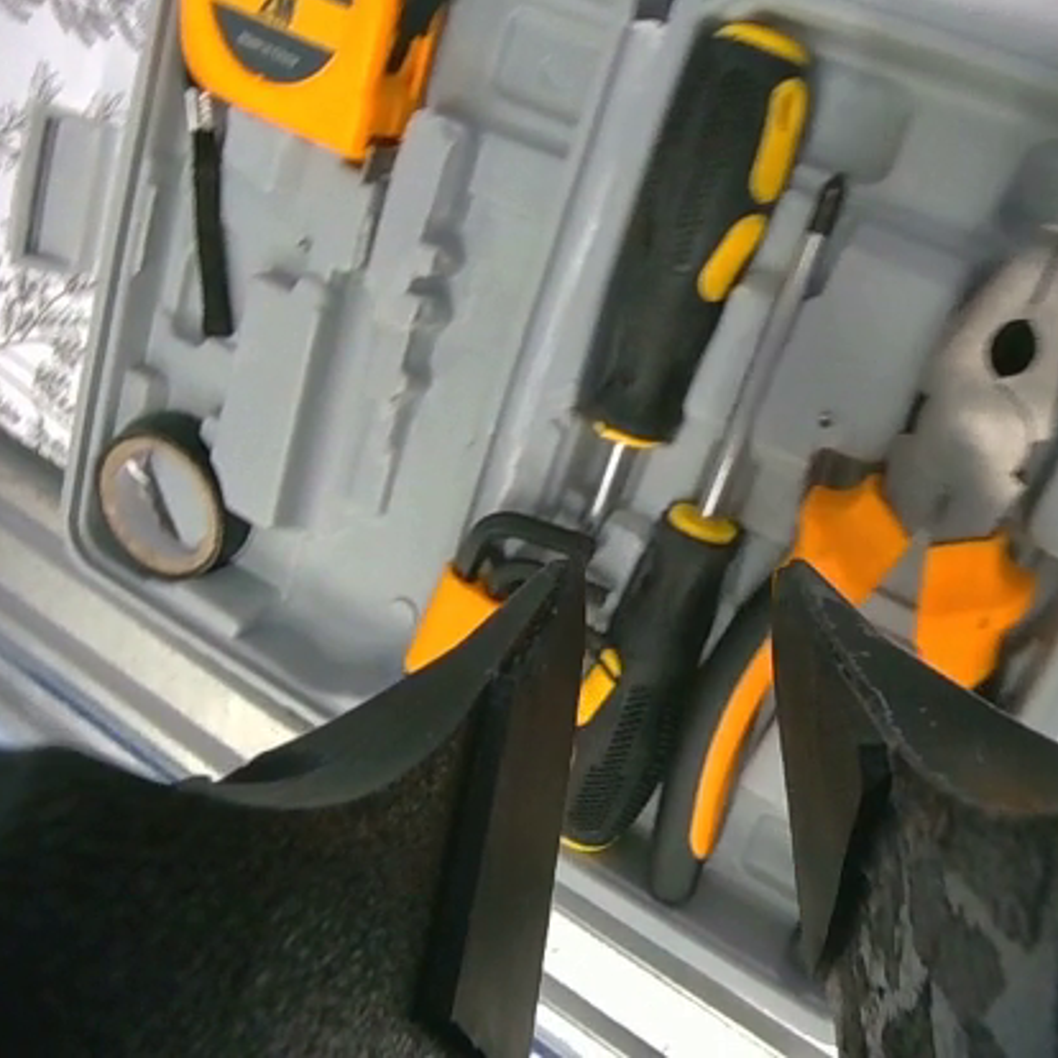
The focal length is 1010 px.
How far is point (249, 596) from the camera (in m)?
0.27
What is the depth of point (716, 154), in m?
0.19
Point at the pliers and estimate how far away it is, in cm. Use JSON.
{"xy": [946, 489], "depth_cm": 18.3}
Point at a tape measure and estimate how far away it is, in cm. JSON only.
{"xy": [310, 3], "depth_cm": 21.3}
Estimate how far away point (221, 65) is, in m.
0.23
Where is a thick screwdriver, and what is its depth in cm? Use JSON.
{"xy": [732, 136], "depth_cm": 18.6}
